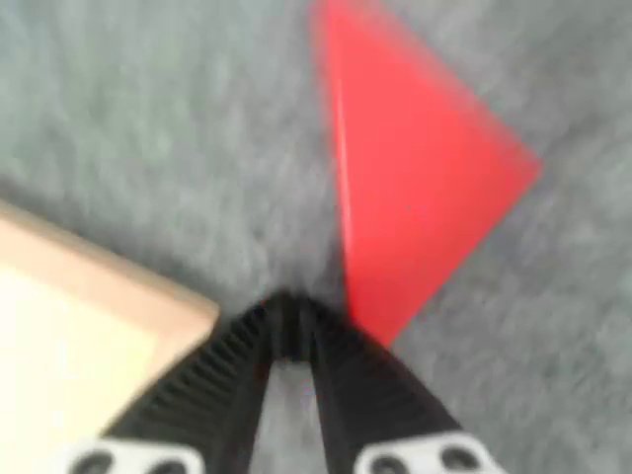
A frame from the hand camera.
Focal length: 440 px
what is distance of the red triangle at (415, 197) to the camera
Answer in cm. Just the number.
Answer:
11.5
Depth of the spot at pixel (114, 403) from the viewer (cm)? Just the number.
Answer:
11.7
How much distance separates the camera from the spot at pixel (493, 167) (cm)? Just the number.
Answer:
11.6
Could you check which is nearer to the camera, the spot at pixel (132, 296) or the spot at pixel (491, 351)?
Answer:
spot at pixel (132, 296)
